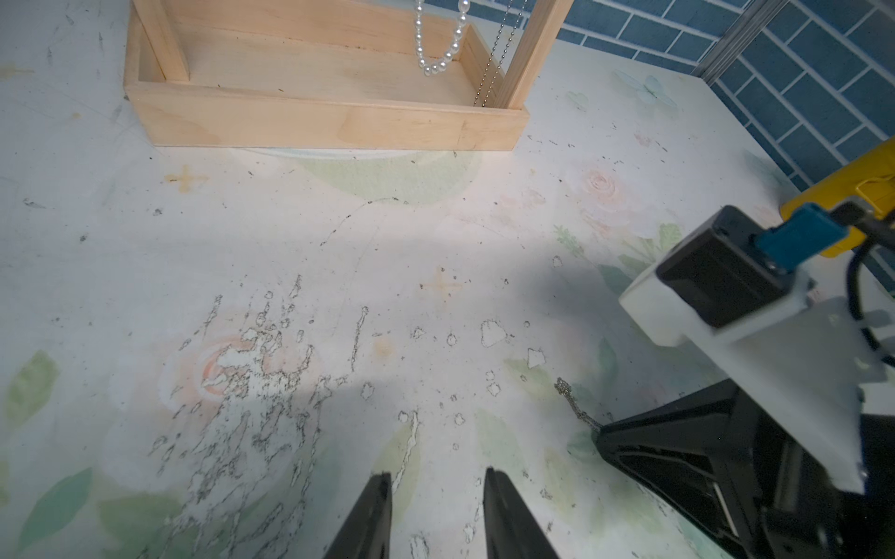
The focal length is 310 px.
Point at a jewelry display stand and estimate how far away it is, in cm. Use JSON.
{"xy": [244, 72], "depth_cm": 26.2}
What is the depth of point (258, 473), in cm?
14.9
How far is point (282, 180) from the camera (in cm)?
22.7
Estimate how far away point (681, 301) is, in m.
0.123
